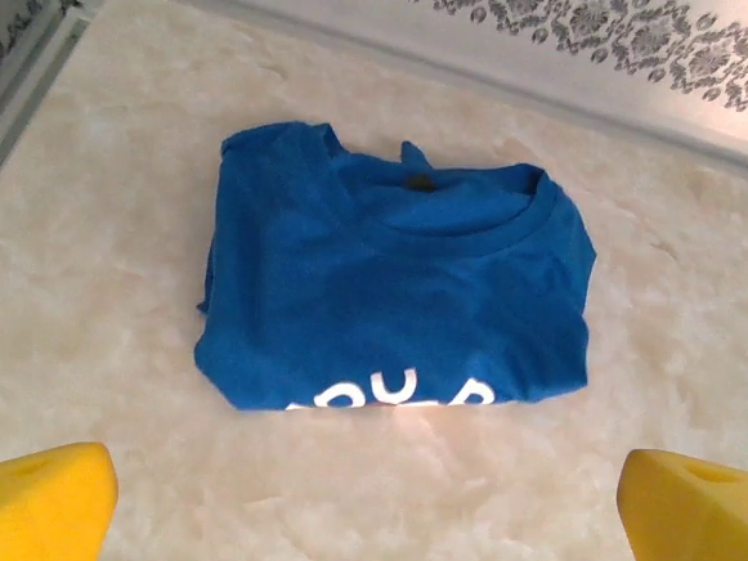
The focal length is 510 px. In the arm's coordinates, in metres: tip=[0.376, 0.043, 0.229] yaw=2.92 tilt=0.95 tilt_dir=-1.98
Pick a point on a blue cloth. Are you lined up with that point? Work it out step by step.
Blue cloth: at (368, 278)
Going straight down, the gripper lands at: (266, 519)
Gap right in the image: about 0.045 m
Gap up in the image: about 0.135 m
Image right, in the arm's axes = (cos(yaw), sin(yaw)) = (cos(2.92), sin(2.92)) = (-0.976, 0.220)
Image up, in the arm's axes = (-sin(yaw), cos(yaw)) = (-0.220, -0.976)
Move = gap right * image right + gap up * image up = 0.045 * (-0.976, 0.220) + 0.135 * (-0.220, -0.976) = (-0.074, -0.122) m
Target = tip + move = (0.376, 0.043) + (-0.074, -0.122) = (0.302, -0.079) m
Distance to move = sqrt((-0.074)^2 + (-0.122)^2) = 0.143 m
Lined up (within 0.02 m)? 0.143 >= 0.02, so no
